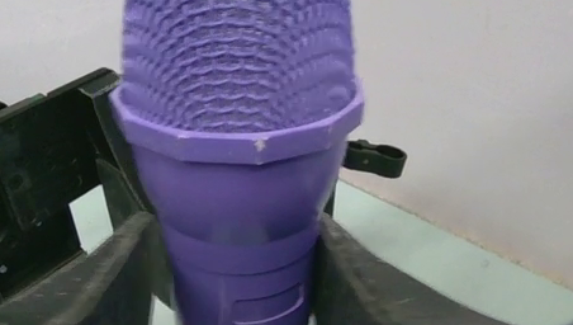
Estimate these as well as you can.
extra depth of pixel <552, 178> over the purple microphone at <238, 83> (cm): 54.6
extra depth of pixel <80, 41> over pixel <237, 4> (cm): 72.6
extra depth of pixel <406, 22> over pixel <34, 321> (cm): 62.6
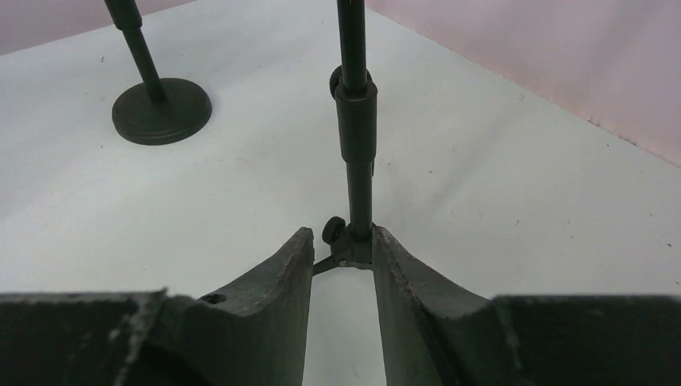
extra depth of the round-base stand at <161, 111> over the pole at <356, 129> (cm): 23.5
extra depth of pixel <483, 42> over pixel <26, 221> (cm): 23.1
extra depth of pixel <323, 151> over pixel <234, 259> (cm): 9.1
